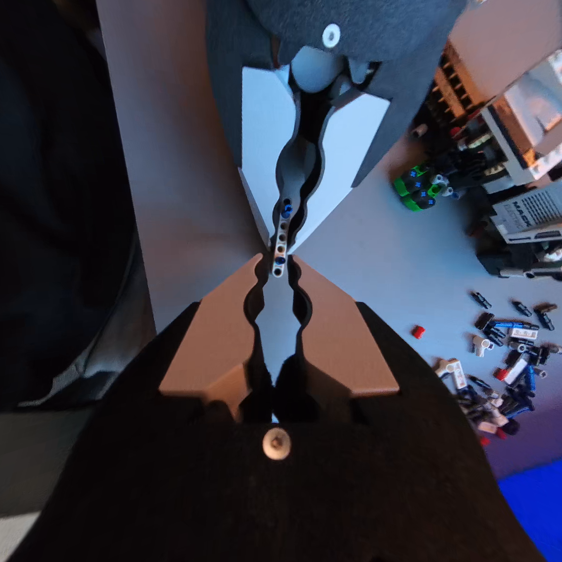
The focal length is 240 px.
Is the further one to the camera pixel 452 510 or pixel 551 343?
pixel 551 343

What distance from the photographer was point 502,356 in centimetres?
20.4

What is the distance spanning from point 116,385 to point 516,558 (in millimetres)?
90

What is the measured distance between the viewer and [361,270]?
187 millimetres

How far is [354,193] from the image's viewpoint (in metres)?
0.182

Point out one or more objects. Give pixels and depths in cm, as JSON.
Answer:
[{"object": "pin", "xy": [279, 260], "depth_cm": 16.6}, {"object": "beam", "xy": [281, 240], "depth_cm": 16.8}]

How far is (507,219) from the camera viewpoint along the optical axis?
15.5cm

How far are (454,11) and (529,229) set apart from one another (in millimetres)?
132

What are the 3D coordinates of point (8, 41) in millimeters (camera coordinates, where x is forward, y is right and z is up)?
(163, -188, 166)

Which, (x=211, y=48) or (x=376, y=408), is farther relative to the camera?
(x=211, y=48)

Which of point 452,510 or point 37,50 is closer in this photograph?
point 452,510

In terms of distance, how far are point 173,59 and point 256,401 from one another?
0.251 meters

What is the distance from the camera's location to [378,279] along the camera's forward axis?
7.44 inches

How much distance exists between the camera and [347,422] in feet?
0.186

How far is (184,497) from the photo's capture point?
4.2 cm

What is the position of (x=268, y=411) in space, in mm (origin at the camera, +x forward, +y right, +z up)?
(184, -10, -102)

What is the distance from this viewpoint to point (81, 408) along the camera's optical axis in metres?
0.215

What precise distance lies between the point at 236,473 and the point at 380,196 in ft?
0.633
